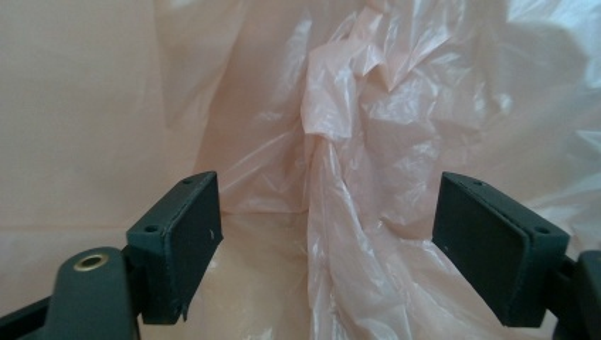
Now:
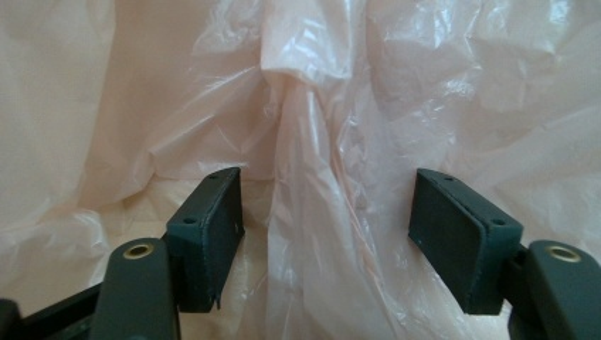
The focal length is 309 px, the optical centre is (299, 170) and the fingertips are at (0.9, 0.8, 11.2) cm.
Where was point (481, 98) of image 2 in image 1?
[441, 157]
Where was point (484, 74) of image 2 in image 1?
[442, 142]
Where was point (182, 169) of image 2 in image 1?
[237, 205]
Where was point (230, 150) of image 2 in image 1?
[271, 191]
